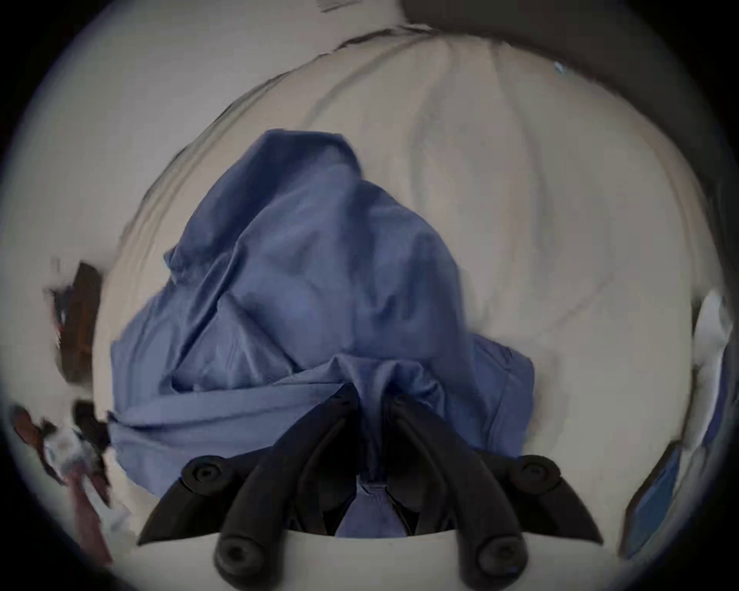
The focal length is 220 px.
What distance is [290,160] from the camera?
154 mm

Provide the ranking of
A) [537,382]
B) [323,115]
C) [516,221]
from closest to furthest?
[537,382]
[516,221]
[323,115]

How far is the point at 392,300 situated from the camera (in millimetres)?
114

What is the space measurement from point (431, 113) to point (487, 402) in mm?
242

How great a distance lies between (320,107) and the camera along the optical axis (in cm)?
22.4

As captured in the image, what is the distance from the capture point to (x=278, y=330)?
0.432 ft

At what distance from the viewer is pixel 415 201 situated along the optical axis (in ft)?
0.44

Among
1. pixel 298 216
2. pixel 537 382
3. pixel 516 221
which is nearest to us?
pixel 537 382

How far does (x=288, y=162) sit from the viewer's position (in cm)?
15.4

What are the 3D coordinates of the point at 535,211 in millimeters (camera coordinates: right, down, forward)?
(108, -54, 108)

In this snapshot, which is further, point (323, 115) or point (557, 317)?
point (323, 115)

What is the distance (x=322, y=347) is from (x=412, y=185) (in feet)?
0.40

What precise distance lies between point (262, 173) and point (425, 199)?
13.4cm

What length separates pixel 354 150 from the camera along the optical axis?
0.17 metres

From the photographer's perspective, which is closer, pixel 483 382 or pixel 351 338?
pixel 483 382

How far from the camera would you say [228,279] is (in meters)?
0.15

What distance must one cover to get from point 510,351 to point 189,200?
447 mm

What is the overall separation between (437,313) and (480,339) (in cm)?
2.7

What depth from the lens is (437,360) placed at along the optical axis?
10.2cm

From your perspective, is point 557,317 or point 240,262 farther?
point 240,262

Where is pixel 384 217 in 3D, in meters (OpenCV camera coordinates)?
(0.009, -0.049, 0.131)

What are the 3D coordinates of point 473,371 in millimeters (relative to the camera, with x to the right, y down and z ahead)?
(51, 37, 96)

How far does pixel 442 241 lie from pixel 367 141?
0.13 meters
